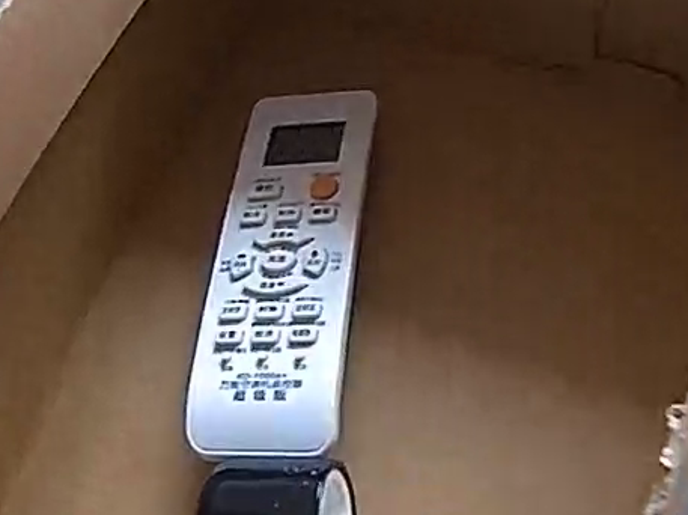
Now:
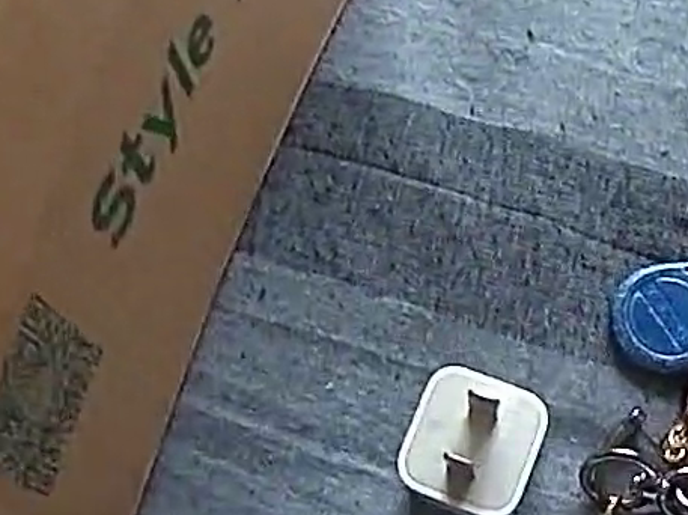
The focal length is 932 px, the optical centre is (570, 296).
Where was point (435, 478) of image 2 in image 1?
out of view
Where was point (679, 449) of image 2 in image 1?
out of view
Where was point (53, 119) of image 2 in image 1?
out of view
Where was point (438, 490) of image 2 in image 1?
out of view
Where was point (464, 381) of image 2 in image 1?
out of view
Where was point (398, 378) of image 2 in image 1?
out of view
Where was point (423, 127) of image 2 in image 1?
out of view
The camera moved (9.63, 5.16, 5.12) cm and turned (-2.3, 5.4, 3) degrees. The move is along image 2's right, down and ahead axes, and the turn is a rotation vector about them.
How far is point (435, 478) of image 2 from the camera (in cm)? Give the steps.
In image 1: out of view, so can't triangulate
Estimated depth ≈ 18.6 cm
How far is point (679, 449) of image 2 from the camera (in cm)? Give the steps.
In image 1: out of view, so can't triangulate
Estimated depth ≈ 20.9 cm
